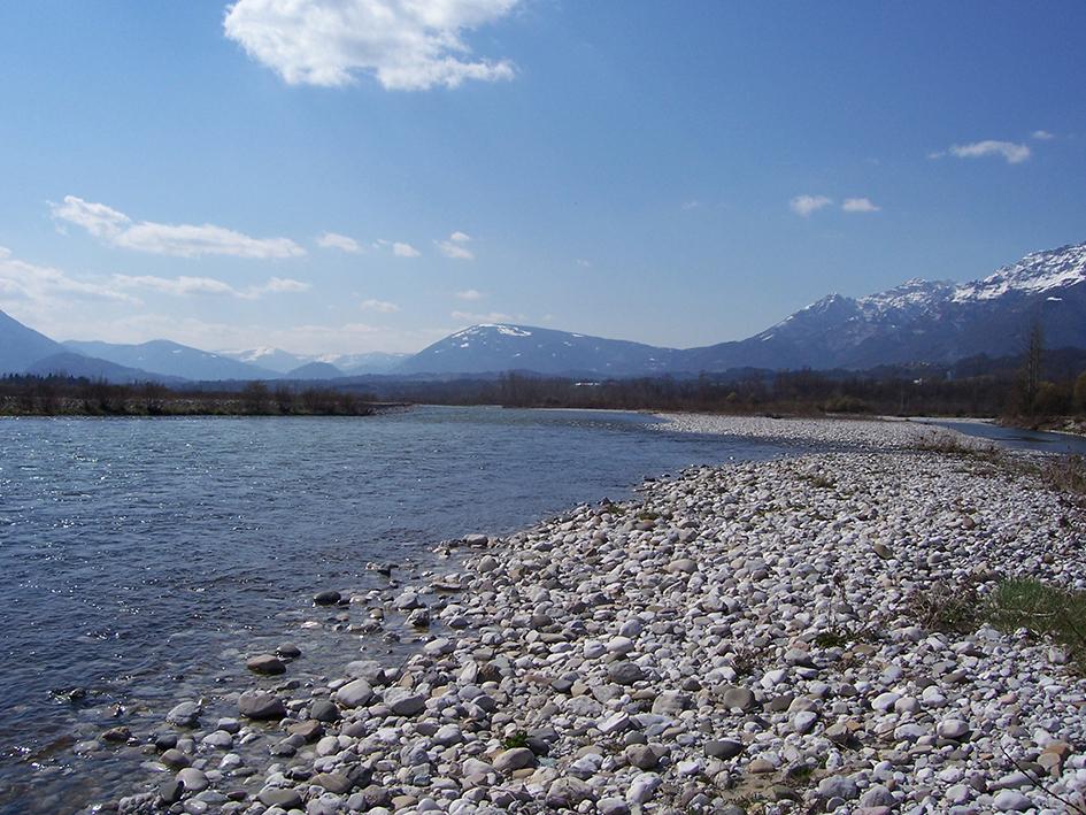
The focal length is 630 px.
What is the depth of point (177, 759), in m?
5.969
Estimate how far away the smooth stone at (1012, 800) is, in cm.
422.3
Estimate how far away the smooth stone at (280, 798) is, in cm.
532.0
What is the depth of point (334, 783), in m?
5.488
